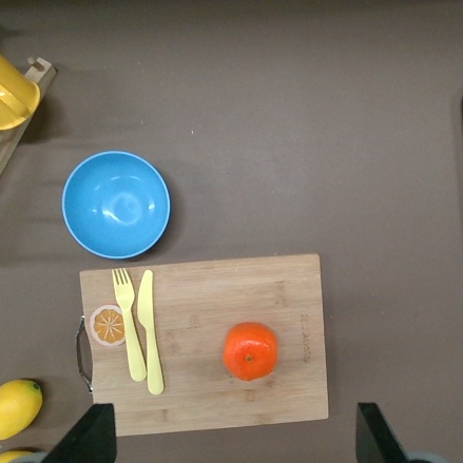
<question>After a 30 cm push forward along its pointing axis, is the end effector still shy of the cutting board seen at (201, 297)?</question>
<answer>Yep.</answer>
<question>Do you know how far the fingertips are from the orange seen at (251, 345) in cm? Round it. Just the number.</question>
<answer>35</answer>
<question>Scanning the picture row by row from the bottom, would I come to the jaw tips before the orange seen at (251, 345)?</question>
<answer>Yep.</answer>
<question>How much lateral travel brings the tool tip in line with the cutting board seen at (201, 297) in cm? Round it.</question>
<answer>left by 7</answer>
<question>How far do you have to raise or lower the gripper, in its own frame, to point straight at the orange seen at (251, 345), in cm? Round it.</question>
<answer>down by 8</answer>
